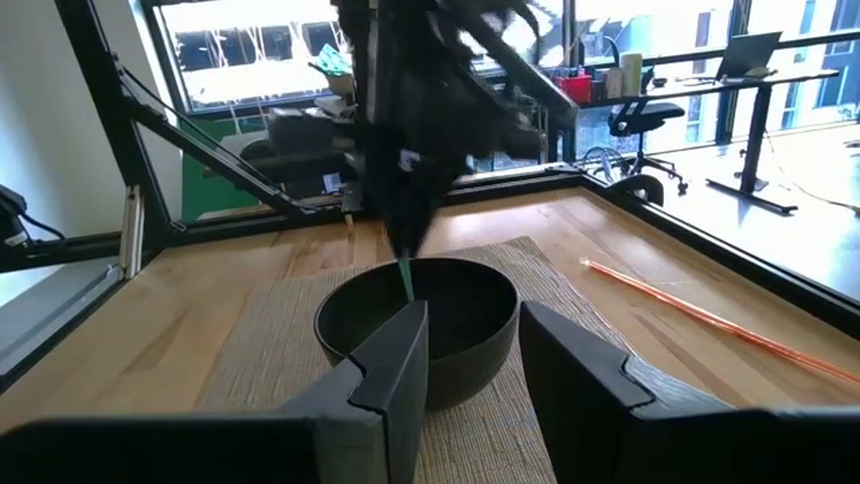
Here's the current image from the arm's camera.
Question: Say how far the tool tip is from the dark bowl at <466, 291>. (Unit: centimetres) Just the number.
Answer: 26.4

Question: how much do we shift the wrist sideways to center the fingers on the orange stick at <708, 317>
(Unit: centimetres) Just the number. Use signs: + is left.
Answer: -23.6

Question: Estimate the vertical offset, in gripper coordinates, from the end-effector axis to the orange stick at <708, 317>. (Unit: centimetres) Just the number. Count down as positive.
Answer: 14.5

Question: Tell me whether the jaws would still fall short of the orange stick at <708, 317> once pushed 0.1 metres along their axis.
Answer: Yes.

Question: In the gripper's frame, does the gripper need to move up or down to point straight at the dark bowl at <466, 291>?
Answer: down

